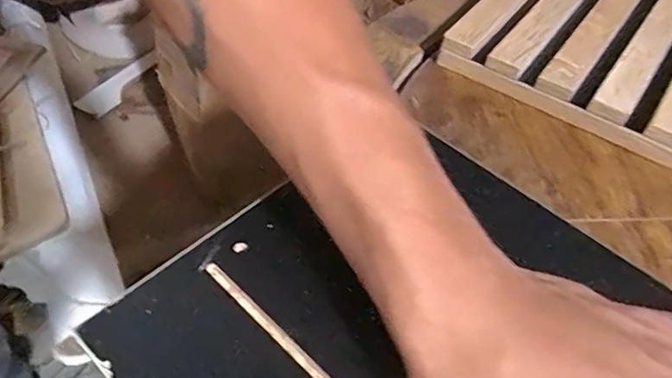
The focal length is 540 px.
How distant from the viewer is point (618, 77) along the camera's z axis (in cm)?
31.3

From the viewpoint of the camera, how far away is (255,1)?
0.592 ft

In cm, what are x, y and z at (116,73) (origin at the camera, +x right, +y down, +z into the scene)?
(-54.6, -28.7, 133.5)

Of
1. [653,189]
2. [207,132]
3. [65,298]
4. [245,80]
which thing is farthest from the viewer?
[207,132]

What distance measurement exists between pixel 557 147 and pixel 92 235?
835mm

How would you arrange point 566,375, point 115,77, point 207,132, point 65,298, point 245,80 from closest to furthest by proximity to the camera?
point 566,375
point 245,80
point 65,298
point 207,132
point 115,77

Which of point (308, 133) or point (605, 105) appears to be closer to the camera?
point (308, 133)

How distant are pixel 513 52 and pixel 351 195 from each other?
0.20 m

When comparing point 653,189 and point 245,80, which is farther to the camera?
point 653,189

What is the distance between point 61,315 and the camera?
31.64 inches

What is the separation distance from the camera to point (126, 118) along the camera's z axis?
4.090 ft

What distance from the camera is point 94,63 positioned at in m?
1.35

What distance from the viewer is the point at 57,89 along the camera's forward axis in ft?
3.74

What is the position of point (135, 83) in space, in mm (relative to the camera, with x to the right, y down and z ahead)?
(-480, -251, 1286)

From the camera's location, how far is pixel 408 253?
166 mm

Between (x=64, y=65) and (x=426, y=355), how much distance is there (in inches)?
55.86

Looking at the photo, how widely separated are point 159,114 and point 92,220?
1.220ft

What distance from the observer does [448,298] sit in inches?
6.42

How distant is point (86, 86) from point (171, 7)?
127.7cm

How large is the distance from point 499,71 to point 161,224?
97.7 cm

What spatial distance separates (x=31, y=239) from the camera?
848mm

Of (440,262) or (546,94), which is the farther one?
(546,94)

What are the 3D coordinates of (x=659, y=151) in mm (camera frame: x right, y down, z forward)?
(170, -20, 296)
